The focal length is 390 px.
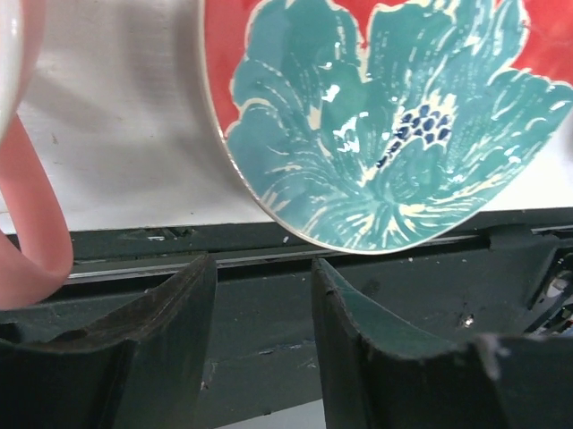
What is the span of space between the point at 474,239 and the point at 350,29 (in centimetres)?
20.8

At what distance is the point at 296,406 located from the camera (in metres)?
0.305

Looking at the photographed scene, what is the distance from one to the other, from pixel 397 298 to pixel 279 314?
0.319ft

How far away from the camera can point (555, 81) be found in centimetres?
21.5

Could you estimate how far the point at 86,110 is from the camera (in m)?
0.147

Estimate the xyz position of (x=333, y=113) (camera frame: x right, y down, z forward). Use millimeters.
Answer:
(21, -46, 178)

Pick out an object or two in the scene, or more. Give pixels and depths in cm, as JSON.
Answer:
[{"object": "red plate", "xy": [400, 117], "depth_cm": 19.6}]

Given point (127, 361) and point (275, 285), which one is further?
point (275, 285)

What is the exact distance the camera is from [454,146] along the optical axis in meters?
0.220

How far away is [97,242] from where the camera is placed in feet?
0.583

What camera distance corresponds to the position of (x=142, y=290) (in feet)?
0.658

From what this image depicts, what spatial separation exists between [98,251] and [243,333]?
0.345ft

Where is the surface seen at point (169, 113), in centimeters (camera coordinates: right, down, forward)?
(-4.9, -4.2, 16.0)

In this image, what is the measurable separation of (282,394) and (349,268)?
11.4 cm

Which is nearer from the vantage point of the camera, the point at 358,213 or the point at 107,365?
the point at 107,365

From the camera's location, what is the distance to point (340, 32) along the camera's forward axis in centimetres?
16.2

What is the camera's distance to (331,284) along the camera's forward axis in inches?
4.27

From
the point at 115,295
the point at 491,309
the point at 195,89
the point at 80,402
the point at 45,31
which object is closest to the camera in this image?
the point at 80,402
